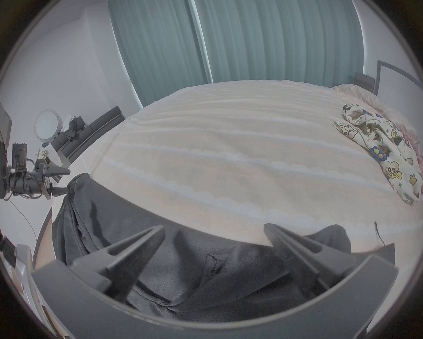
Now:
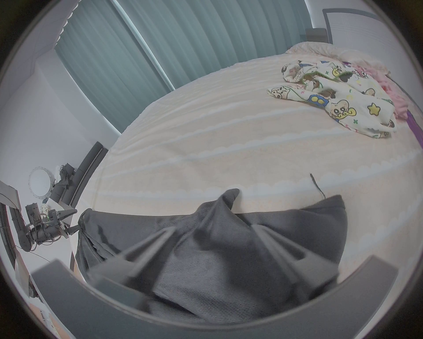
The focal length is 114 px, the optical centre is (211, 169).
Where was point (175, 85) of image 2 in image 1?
[214, 78]
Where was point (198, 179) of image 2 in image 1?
[280, 197]
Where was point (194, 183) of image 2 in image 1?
[274, 201]
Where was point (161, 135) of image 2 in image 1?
[207, 120]
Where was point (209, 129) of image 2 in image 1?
[281, 137]
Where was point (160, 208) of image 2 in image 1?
[212, 222]
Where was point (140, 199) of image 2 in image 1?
[170, 193]
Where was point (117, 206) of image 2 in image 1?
[127, 187]
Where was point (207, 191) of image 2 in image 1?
[294, 217]
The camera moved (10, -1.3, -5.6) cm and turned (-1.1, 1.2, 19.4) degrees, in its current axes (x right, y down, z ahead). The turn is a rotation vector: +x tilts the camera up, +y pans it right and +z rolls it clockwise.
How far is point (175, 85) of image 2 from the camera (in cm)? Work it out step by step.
In image 1: (214, 78)
Lens distortion: too large to triangulate
Depth: about 121.0 cm
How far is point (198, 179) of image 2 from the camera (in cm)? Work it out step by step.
In image 1: (280, 197)
Lens distortion: too large to triangulate
Depth: about 17.3 cm
